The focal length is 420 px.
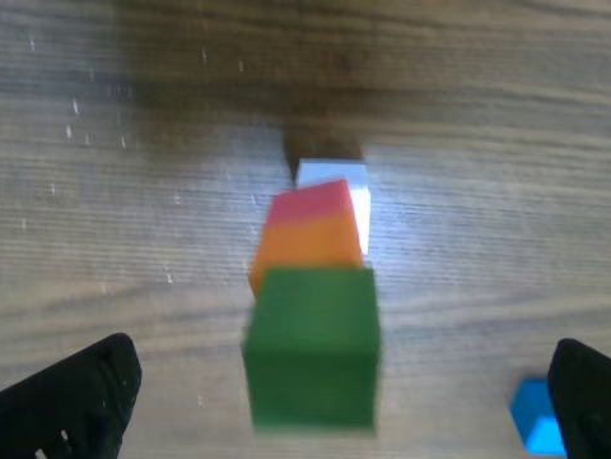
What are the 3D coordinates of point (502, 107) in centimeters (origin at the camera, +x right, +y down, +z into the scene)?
(7.4, -4.6, 15.1)

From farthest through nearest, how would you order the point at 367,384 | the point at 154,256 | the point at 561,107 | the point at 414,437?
the point at 414,437
the point at 154,256
the point at 561,107
the point at 367,384

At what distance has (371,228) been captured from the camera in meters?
0.178

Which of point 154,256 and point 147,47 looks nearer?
point 147,47

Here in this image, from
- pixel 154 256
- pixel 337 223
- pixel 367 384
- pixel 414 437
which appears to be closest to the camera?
pixel 367 384

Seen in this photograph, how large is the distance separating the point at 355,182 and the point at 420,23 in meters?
0.060

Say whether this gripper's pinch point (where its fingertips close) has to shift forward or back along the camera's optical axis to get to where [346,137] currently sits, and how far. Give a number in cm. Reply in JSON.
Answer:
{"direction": "forward", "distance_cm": 6.2}

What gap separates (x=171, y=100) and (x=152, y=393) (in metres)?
0.161

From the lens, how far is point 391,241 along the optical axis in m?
0.181

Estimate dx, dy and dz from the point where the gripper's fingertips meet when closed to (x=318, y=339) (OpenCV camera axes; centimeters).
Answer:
(-0.6, -1.1, -2.2)

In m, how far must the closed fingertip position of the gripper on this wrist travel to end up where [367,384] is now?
0.022

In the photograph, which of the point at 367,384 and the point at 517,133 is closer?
the point at 367,384

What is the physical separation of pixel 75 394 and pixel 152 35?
12.2cm

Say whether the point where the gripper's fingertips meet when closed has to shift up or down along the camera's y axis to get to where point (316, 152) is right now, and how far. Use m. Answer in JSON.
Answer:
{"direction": "up", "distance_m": 0.062}

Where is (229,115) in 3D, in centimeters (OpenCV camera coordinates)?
(-2.8, -4.3, 16.1)

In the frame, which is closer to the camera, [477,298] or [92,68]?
[92,68]

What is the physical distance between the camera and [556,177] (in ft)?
0.532

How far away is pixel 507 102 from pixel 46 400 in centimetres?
16.1

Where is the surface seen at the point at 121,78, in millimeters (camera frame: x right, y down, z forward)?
(-67, -55, 157)

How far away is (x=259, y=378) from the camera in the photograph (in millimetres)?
79

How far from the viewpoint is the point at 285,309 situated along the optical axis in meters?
0.084

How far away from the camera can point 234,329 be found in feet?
0.688

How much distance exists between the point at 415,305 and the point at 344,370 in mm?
129

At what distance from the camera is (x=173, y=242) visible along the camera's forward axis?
18.8 centimetres

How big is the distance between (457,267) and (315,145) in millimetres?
85

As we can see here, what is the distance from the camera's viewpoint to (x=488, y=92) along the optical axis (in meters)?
0.149

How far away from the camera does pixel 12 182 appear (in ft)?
0.588
